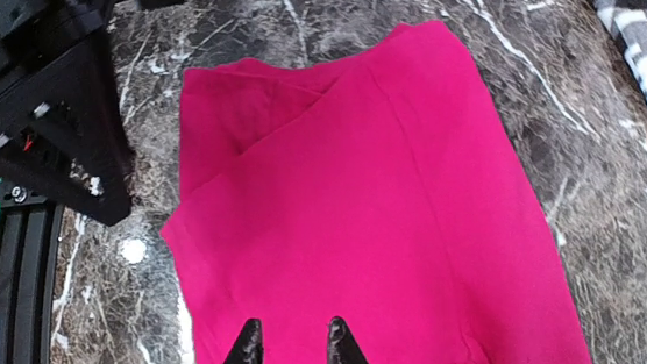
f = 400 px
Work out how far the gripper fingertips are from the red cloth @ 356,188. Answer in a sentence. It measures 0.156 metres.
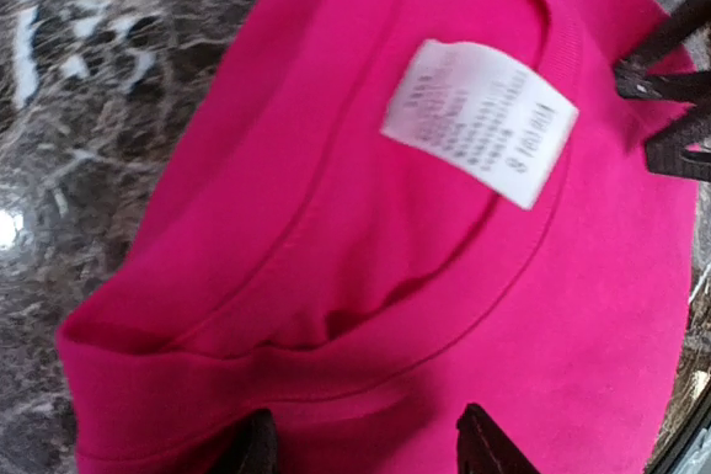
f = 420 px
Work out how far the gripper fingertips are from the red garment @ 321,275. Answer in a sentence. It measures 0.040 metres.
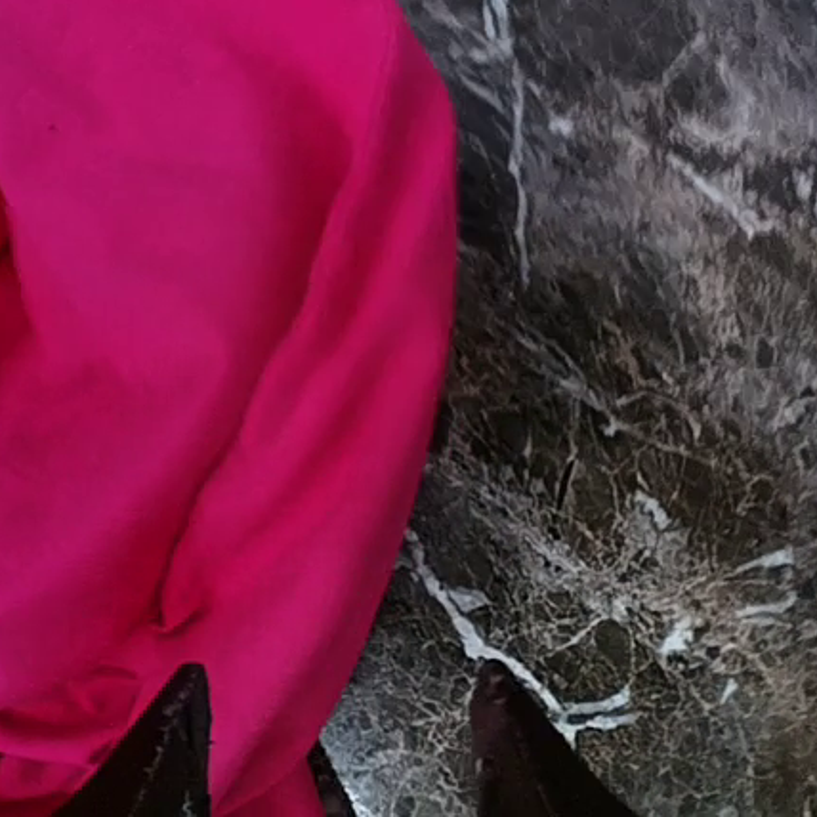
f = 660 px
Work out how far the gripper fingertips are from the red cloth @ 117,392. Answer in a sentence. It measures 0.121 metres.
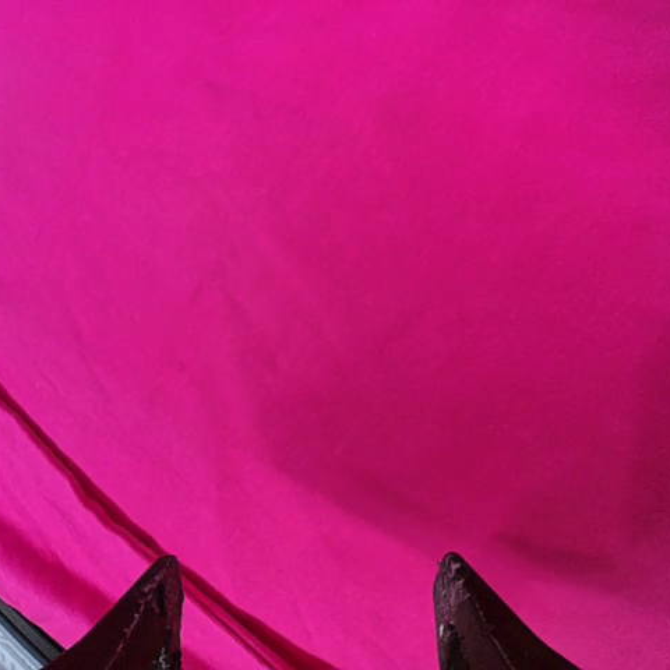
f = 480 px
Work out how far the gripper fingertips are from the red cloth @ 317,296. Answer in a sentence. It measures 0.063 metres.
